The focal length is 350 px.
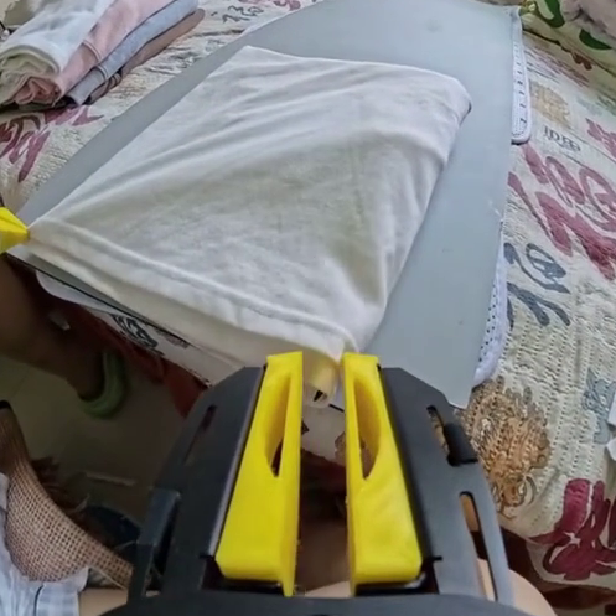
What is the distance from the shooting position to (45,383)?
802 millimetres

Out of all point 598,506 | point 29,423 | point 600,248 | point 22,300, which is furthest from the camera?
point 29,423

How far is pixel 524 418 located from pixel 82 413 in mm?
939

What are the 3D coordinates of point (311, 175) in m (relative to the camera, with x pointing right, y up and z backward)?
(0.003, 0.119, -0.305)

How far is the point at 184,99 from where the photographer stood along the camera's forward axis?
406 mm

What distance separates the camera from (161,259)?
0.933 ft

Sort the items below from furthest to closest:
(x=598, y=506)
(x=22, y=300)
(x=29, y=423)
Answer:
1. (x=29, y=423)
2. (x=22, y=300)
3. (x=598, y=506)

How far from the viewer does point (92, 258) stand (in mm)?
293

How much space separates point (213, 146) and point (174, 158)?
0.142 feet

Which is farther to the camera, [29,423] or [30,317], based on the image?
[29,423]

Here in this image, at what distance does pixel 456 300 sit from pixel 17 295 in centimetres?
69.0

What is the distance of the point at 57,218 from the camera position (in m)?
0.306

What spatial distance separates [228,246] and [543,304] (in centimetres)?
32.0

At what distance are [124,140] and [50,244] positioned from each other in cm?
15.9

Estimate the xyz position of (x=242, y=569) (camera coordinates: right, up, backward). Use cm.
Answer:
(-1.3, -4.8, -5.3)

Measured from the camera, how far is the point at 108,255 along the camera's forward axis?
0.292m

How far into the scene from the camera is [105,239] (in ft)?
0.975

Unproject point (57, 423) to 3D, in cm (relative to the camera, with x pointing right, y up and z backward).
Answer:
(-66.5, -27.5, -75.2)

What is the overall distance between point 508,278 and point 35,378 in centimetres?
111.6

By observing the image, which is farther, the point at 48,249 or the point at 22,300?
the point at 22,300

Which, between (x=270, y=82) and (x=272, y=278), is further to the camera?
(x=270, y=82)

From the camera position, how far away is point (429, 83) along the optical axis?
0.370 meters

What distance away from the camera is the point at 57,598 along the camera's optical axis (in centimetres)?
22.5
